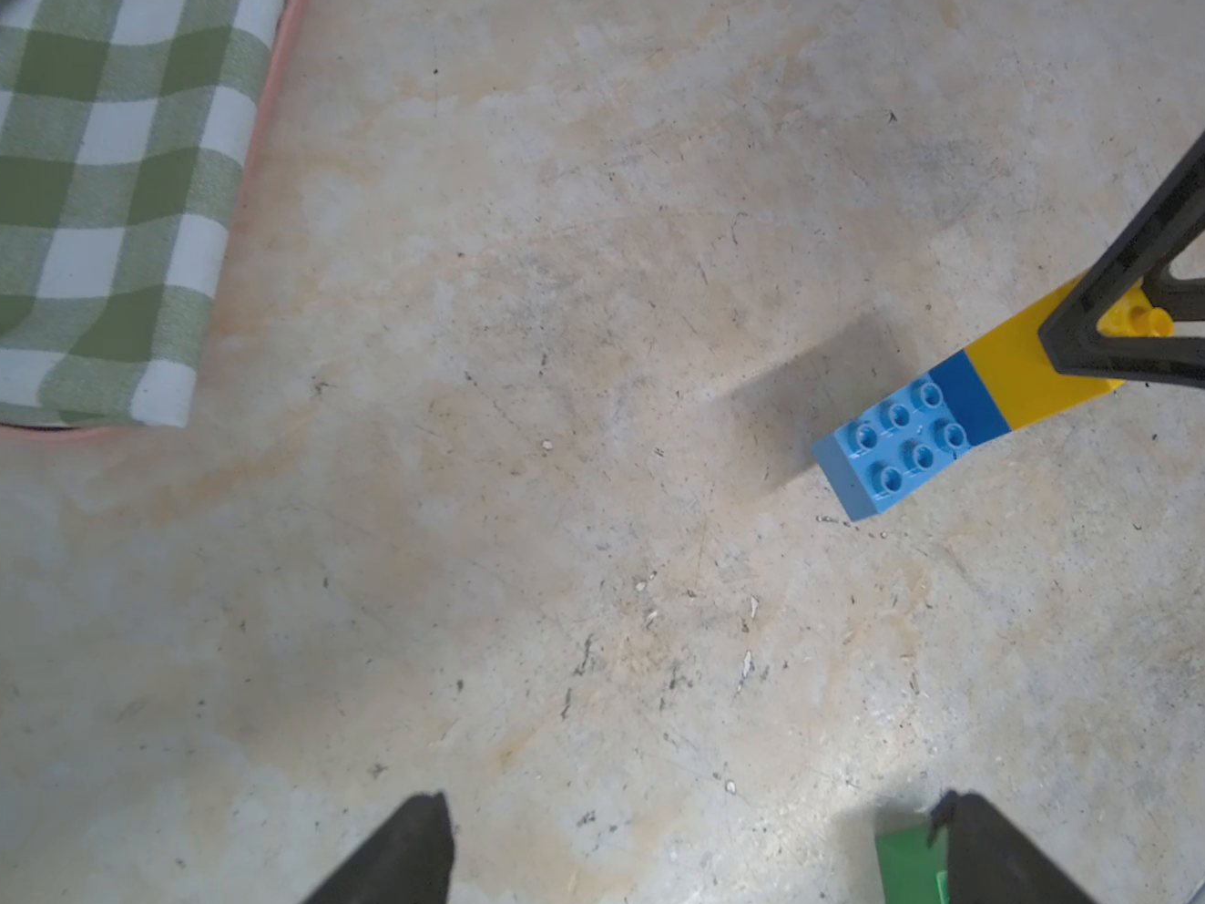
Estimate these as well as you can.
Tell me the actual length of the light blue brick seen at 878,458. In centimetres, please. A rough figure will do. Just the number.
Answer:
5
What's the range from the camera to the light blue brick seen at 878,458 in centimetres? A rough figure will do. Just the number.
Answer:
21
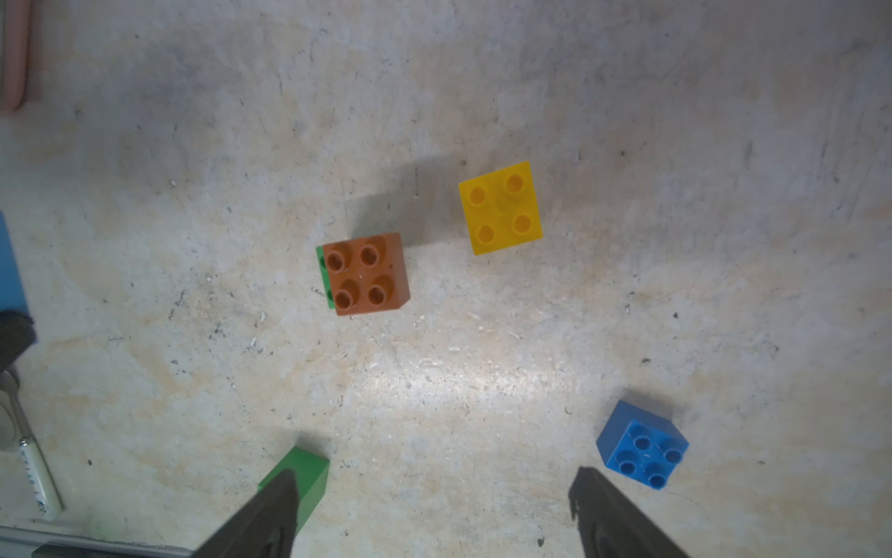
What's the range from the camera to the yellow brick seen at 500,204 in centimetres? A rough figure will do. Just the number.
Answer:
14
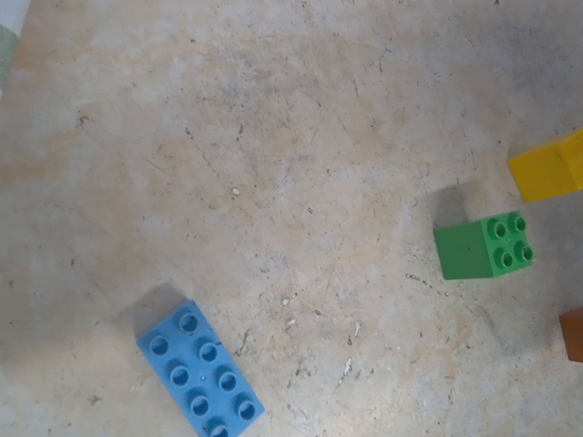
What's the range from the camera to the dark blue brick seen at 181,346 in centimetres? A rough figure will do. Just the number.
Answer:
18
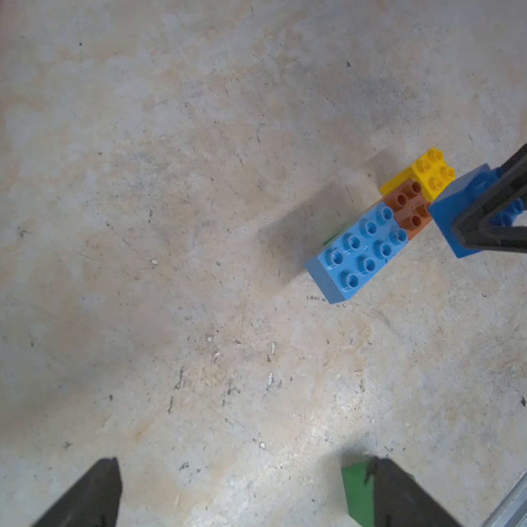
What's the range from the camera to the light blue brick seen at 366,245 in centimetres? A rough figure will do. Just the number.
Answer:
20
